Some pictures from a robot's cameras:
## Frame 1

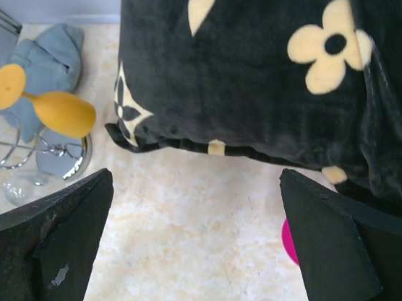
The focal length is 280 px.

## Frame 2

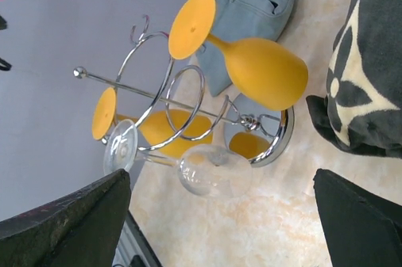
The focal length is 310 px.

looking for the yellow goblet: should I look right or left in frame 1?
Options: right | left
left

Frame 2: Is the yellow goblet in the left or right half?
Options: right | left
right

